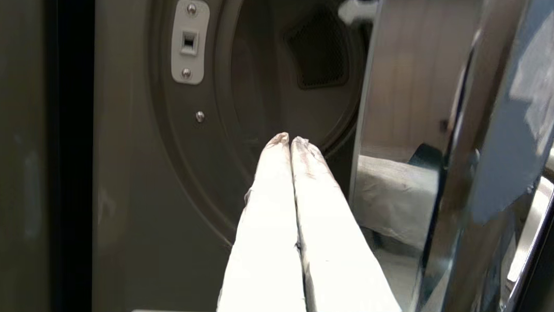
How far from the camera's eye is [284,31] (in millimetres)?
356

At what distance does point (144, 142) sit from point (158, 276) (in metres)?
0.152

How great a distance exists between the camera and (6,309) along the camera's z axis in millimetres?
352

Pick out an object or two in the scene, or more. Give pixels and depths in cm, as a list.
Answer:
- latch plate (188, 41): 32.5 cm

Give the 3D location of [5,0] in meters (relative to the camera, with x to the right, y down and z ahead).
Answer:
(-0.227, -0.130, 0.277)

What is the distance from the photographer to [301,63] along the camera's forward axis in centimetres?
36.8

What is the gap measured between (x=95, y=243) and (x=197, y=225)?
0.109 metres

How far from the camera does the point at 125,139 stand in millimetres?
334

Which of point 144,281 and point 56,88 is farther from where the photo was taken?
point 144,281

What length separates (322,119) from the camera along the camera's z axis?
39.0 centimetres

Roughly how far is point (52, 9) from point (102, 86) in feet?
0.240

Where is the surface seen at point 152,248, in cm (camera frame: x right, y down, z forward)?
(-13.7, 10.2, 36.3)

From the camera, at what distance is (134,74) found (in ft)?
1.052

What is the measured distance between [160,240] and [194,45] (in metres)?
0.207

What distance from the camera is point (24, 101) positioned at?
30.4cm

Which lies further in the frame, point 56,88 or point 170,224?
point 170,224

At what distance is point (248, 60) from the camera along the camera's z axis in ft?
1.167
